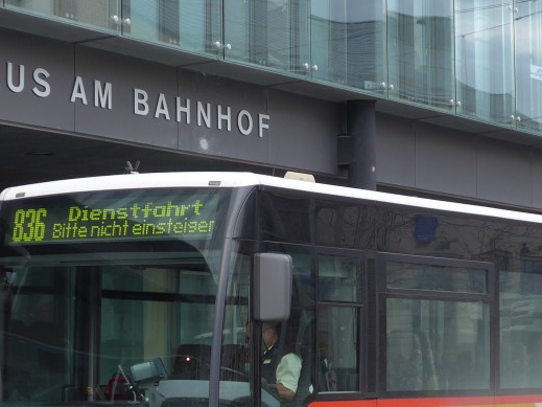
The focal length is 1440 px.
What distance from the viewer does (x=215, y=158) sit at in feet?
56.9

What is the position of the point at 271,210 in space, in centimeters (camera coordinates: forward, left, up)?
(1032, 0, -5)

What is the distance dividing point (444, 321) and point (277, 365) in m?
2.24

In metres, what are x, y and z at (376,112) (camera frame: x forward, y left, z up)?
(19.44, -1.42, 1.22)

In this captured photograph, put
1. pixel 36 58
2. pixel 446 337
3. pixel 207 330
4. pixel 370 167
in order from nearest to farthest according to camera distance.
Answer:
pixel 207 330 → pixel 446 337 → pixel 36 58 → pixel 370 167

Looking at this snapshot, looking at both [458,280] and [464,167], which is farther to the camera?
[464,167]

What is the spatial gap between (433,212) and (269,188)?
6.94 feet

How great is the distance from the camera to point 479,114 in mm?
20579

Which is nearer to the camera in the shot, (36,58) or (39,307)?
(39,307)

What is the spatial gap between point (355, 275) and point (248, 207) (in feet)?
4.36

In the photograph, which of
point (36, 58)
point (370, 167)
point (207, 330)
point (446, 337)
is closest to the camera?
point (207, 330)

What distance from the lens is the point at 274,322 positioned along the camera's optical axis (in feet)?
33.4

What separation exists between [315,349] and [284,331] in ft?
1.30

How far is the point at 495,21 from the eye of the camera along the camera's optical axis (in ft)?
69.7

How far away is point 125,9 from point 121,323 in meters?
6.07

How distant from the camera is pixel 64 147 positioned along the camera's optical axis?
16.8 m

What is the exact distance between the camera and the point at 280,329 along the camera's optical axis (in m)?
10.2

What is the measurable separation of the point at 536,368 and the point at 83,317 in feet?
14.9

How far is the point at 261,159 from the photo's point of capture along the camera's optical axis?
17.8m

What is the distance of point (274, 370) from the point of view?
10.1 m

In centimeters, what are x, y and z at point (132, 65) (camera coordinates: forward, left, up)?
(1630, 155, 153)

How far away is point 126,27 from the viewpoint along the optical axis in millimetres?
15662

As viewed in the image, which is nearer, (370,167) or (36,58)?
(36,58)
